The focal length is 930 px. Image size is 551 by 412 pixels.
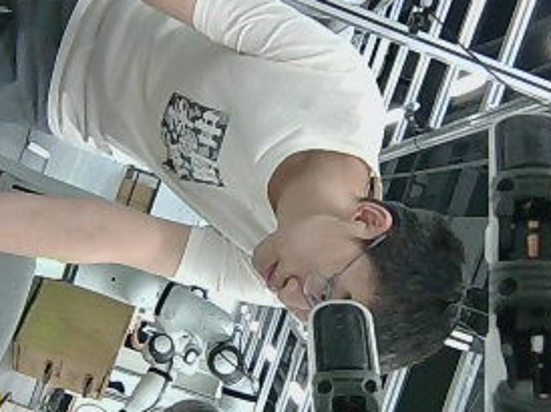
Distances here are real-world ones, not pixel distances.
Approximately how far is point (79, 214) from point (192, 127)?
8.18 inches

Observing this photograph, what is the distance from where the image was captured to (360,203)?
1234mm

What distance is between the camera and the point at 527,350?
0.195 m

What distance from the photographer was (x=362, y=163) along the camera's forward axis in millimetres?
1298

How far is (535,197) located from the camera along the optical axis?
199mm

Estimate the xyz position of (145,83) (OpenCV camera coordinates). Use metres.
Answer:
(-0.197, -0.186, 1.430)

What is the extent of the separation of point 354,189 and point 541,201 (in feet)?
3.494

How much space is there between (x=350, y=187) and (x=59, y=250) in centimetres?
42.6

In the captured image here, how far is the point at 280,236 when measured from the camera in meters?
1.243

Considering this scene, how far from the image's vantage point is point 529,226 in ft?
0.654

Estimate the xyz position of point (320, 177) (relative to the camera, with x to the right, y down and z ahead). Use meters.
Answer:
(0.061, -0.038, 1.267)

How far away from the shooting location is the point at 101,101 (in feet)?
4.856

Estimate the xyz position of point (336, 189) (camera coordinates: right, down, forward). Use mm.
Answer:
(82, -21, 1253)

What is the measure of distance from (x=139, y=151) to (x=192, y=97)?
0.157 m

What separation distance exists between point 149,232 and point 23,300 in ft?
2.400

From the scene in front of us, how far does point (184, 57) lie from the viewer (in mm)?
1397

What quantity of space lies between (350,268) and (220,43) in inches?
15.85

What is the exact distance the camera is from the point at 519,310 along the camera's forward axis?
0.648 feet
